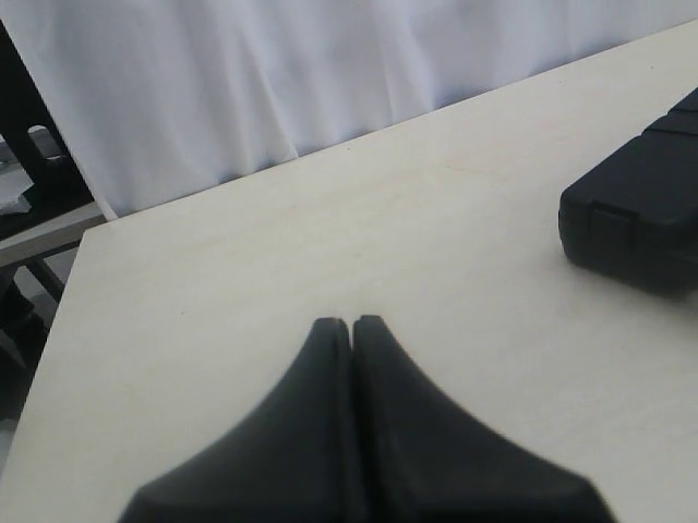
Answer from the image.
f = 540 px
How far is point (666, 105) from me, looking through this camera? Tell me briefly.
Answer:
I'd estimate 0.56m.
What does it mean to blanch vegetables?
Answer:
Boil them briefly, then cool them quickly.
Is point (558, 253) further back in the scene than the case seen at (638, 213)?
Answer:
yes
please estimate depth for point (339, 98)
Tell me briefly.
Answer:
Roughly 0.67m from the viewpoint.
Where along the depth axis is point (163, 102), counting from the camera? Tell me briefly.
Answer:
Its depth is about 0.62m.
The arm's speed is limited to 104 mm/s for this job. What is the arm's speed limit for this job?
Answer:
104 mm/s
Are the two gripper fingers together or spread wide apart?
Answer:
Together, or nearly so.
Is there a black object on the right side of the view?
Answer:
Yes, there is.
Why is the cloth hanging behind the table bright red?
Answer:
It isn't red; it's whitish.
